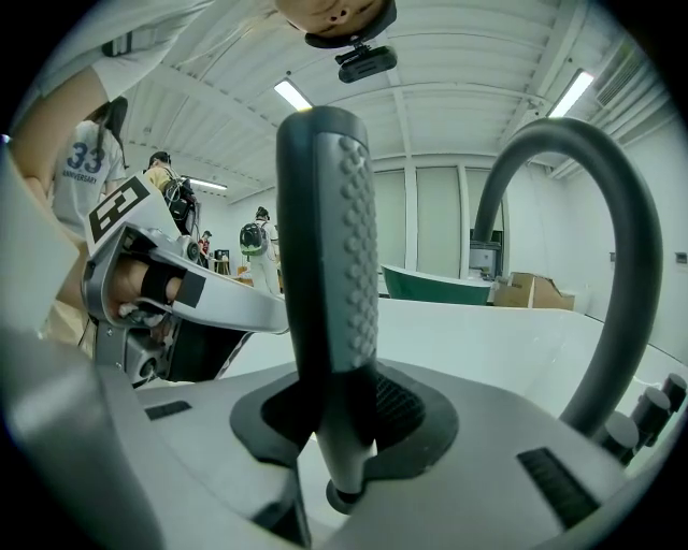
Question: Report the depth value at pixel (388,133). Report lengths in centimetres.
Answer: 216.3cm

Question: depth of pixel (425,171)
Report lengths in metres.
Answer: 2.611m

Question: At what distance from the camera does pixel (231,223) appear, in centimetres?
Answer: 462.6cm

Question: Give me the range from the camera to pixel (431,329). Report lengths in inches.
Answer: 18.3in

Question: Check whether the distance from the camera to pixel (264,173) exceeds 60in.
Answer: Yes

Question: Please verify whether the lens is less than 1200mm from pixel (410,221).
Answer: No

